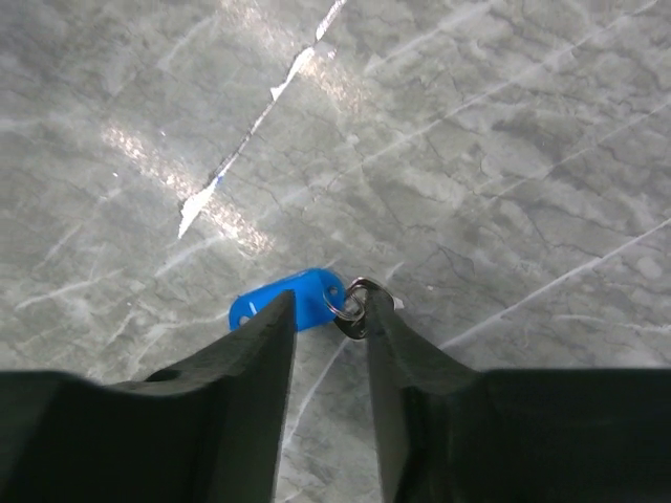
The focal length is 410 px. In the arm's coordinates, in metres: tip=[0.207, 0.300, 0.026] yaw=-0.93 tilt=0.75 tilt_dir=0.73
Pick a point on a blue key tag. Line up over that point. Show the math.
Blue key tag: at (312, 285)
Spot straight below the gripper: (331, 293)
Offset right in the picture ≈ -0.008 m
Offset up in the picture ≈ 0.003 m
Picture right, in the arm's axes = (cos(yaw), sin(yaw)) = (cos(-0.93), sin(-0.93)) = (0.598, -0.802)
Picture up, in the arm's axes = (-sin(yaw), cos(yaw)) = (0.802, 0.598)
Move = offset right × picture right + offset up × picture up = -0.008 × (0.598, -0.802) + 0.003 × (0.802, 0.598) = (-0.002, 0.008) m
Goal = tip + move = (0.207, 0.300) + (-0.002, 0.008) = (0.205, 0.308) m
Distance to move = √((-0.002)² + 0.008²) = 0.008 m
Lined up to begin with (within 0.02 m)? 0.008 < 0.02, so yes
